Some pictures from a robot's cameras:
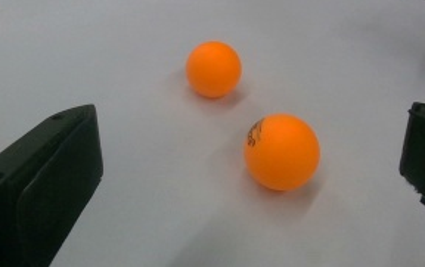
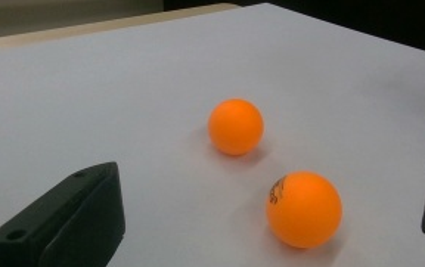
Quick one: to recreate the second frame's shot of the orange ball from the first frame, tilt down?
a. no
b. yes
a
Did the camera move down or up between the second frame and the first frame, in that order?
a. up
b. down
b
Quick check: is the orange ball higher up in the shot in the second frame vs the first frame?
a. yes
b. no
b
